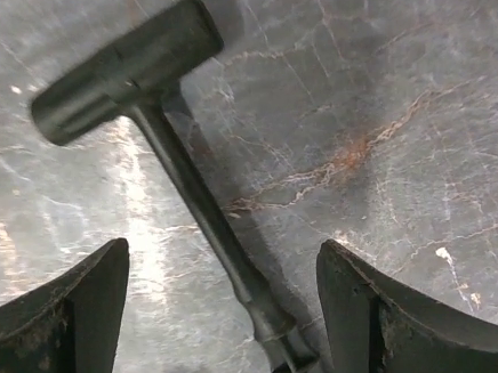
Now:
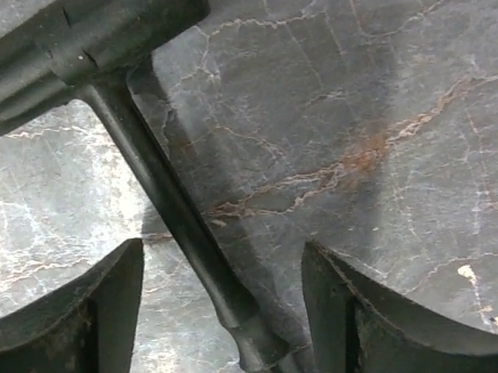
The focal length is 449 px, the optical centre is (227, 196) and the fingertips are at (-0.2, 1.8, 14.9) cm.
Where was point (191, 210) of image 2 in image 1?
[212, 205]
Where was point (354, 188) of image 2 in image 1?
[344, 184]
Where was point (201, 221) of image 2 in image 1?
[220, 215]
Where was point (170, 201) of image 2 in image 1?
[196, 198]
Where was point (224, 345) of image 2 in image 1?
[241, 324]
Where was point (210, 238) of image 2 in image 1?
[228, 229]
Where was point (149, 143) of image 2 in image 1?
[178, 150]
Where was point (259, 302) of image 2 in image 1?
[270, 284]
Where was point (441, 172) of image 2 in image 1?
[414, 168]
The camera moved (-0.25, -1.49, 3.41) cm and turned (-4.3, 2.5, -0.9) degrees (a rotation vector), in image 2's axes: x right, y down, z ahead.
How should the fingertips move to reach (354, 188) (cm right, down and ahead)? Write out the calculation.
In image 1: (344, 184)
Lens distortion: small
With the camera's turn undone = (344, 184) rotated by (4.3, -2.5, 0.9) degrees = (324, 152)
Parallax in y = 152 - 188 = -36 px
Pixels from centre = 152 - 196 = -44 px
Depth = (focal length * move down - pixels from centre * move ahead) / parallax = (449 * (-1.49) - (-44) * 3.41) / (-36) = (-669.01 - (-150.04)) / (-36) = -518.97 / (-36) = 14.4 cm
Right of the camera = (x - centre x) * depth / focal length = (354 - 227) * 14.4 / 449 = 4.1 cm
Down from the camera = (y - centre y) * depth / focal length = (188 - 196) * 14.4 / 449 = -0.3 cm
From the fingertips = (right, down, depth) - fingertips = (4.1, -0.3, 14.4) - (-0.2, 1.8, 14.9) = (4.3, -2.1, -0.5) cm
Between the fingers? maybe
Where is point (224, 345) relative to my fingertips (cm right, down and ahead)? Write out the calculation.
In image 1: (241, 324)
Lens distortion: small
With the camera's turn undone = (241, 324) rotated by (4.3, -2.5, 0.9) degrees = (220, 288)
Parallax in y = 288 - 345 = -57 px
Pixels from centre = 288 - 196 = 92 px
Depth = (focal length * move down - pixels from centre * move ahead) / parallax = (449 * (-1.49) - 92 * 3.41) / (-57) = (-669.01 - 313.72) / (-57) = -982.73 / (-57) = 17.2 cm
Right of the camera = (x - centre x) * depth / focal length = (224 - 227) * 17.2 / 449 = -0.1 cm
Down from the camera = (y - centre y) * depth / focal length = (345 - 196) * 17.2 / 449 = 5.7 cm
From the fingertips = (right, down, depth) - fingertips = (-0.1, 5.7, 17.2) - (-0.2, 1.8, 14.9) = (0.1, 3.9, 2.3) cm
Between the fingers? no
